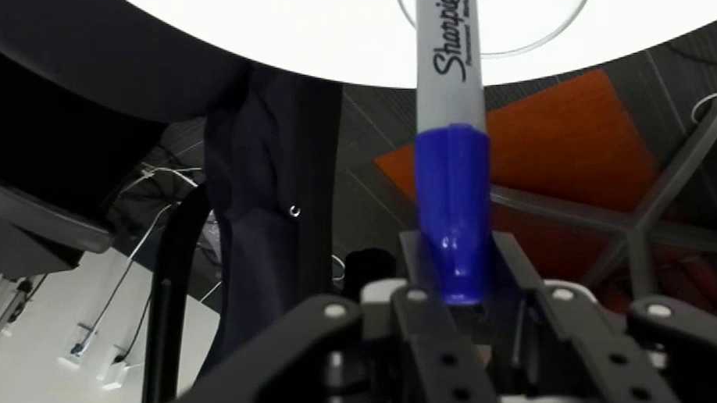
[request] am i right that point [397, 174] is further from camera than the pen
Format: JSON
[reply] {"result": true}
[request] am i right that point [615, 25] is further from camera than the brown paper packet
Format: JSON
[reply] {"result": null}
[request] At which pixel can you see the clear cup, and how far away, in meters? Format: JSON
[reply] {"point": null, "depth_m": null}
